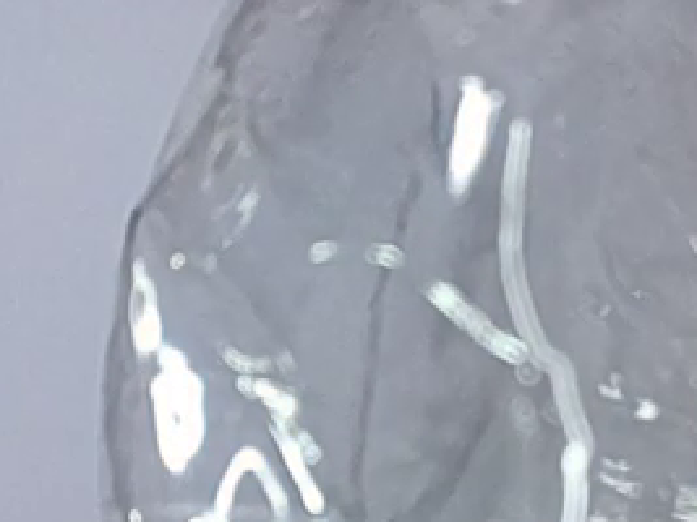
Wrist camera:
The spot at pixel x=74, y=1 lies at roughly 66.5 centimeters from the camera.
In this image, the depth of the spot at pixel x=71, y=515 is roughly 59.9 centimeters.
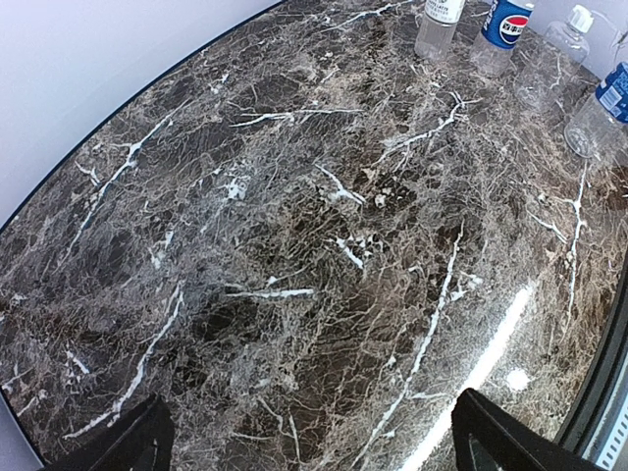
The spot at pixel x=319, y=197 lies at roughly 36.1 centimeters from the camera.
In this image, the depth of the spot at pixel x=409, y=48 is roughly 46.6 centimeters.
